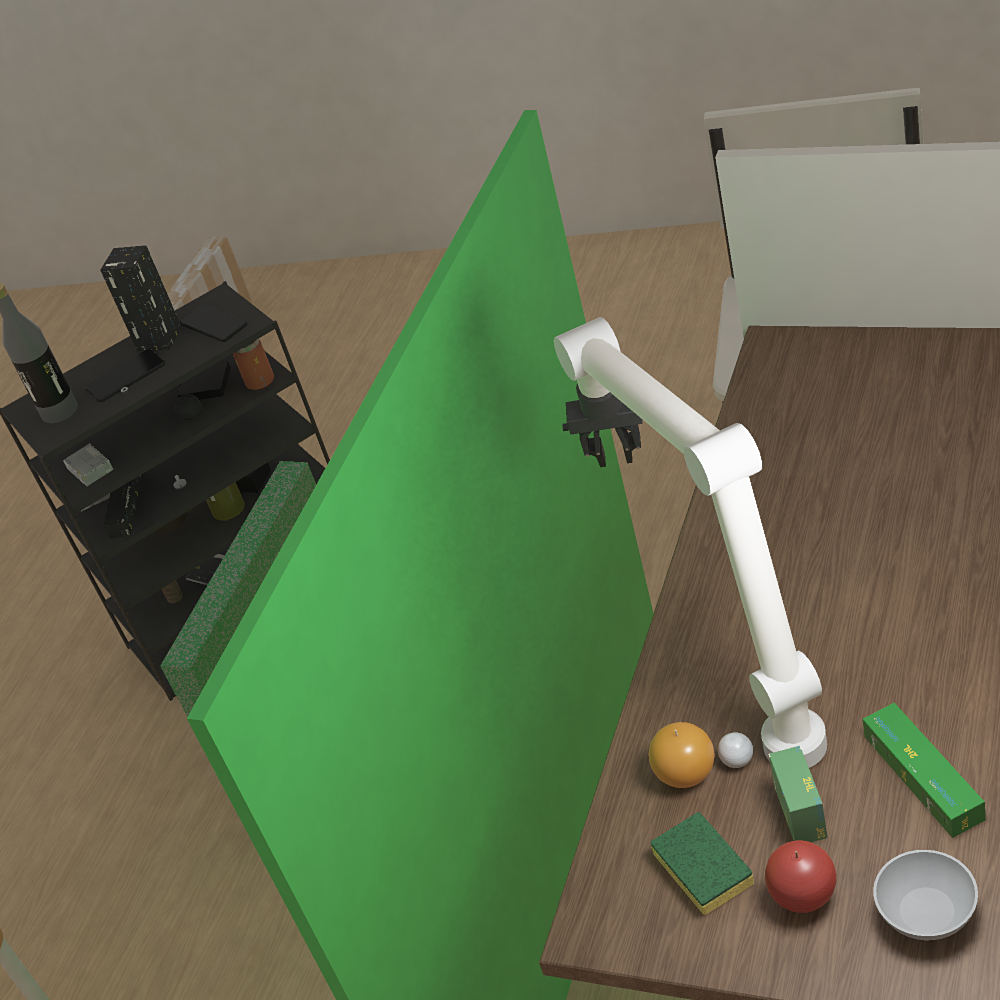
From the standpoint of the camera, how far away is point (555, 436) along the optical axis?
8.796 feet

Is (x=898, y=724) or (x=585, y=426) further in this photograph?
(x=585, y=426)

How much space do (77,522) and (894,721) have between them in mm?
1867

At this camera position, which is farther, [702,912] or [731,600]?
[731,600]

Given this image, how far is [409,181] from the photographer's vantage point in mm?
4621

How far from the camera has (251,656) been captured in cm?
180.9

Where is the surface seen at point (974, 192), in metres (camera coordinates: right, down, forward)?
(0.682, -0.442, 2.376)

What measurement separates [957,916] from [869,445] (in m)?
0.800

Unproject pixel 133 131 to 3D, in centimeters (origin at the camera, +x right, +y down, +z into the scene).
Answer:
(-103.2, -103.8, 465.6)

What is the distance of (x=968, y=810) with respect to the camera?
186.0cm

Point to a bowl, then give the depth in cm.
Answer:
(925, 894), 182.9 cm

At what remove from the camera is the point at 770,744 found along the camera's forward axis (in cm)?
199.0

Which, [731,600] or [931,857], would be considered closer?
[931,857]

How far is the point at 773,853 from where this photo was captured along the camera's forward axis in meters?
1.846

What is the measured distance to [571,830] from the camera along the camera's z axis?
2.854 m

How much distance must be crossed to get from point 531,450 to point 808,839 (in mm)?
874

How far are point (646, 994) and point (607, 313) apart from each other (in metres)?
2.012

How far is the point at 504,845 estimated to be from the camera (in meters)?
2.557
